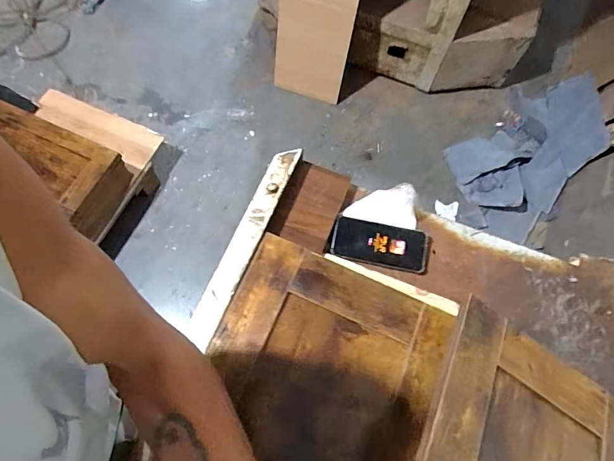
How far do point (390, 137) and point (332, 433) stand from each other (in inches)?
62.08

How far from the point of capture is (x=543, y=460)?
1.528ft

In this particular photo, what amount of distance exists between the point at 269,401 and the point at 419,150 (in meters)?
1.60

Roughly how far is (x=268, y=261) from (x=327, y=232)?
0.19 metres

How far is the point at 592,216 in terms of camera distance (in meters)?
1.53

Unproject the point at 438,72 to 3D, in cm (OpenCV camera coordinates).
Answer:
(60.5, -72.7, 187.4)

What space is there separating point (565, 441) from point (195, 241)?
132.8 cm

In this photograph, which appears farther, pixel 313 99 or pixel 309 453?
pixel 313 99

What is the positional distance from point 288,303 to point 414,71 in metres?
1.66

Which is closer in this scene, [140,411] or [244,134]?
[140,411]

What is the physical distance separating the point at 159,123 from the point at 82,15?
668mm

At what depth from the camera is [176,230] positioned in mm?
1586

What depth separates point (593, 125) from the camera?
1.67m

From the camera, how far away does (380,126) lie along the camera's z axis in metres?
1.87

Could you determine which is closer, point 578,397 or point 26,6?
point 578,397

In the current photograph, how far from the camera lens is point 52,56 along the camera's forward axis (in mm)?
1922

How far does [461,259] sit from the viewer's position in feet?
2.43

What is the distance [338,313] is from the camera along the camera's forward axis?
1.805ft

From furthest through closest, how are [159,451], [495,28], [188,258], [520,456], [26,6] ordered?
1. [26,6]
2. [495,28]
3. [188,258]
4. [520,456]
5. [159,451]

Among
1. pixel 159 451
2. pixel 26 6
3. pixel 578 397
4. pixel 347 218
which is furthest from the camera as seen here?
pixel 26 6

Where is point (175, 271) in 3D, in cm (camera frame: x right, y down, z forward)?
(-48.8, 15.1, 150.7)

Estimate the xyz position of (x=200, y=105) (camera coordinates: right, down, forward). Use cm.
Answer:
(-47.6, -55.8, 181.7)

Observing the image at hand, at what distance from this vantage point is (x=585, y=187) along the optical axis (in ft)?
5.37
